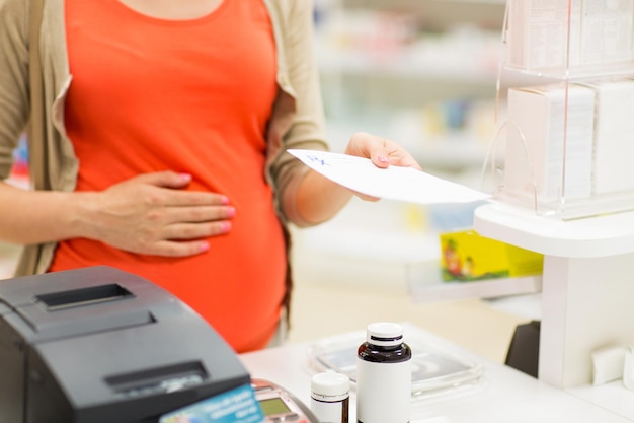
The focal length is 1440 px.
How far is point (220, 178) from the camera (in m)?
1.80
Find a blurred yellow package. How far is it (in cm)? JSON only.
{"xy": [484, 258], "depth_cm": 177.7}
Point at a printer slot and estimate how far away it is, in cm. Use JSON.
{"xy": [158, 379], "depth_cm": 124.8}
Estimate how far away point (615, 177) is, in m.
1.66
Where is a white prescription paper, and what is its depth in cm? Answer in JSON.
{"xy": [386, 180], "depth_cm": 147.7}
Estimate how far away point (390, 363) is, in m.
1.46
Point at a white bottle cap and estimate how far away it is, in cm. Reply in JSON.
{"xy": [330, 386], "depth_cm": 144.6}
